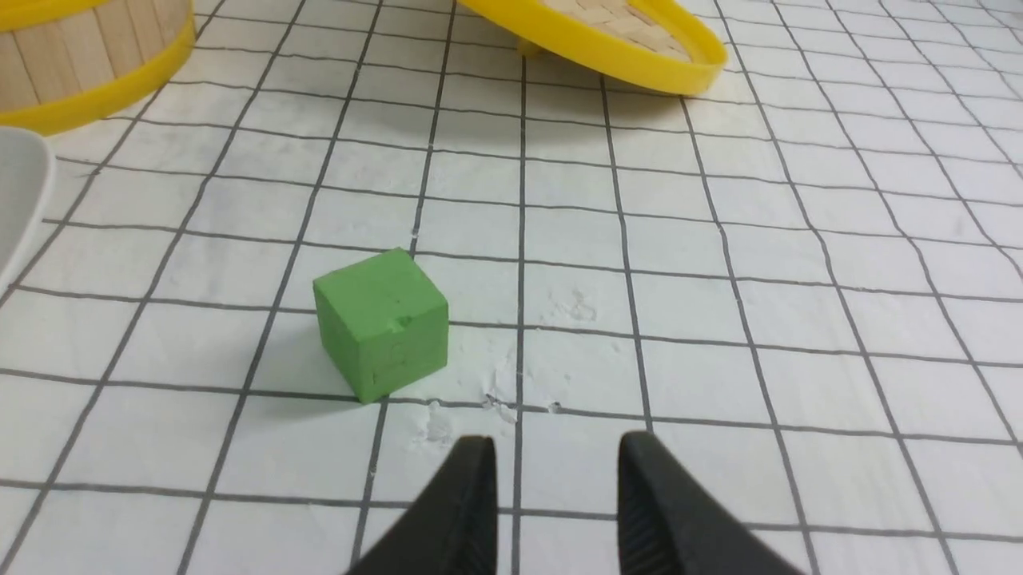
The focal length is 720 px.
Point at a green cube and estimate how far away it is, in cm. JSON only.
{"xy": [381, 304], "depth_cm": 24.1}
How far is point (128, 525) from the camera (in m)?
0.21
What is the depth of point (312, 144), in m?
0.36
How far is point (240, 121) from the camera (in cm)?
36.9
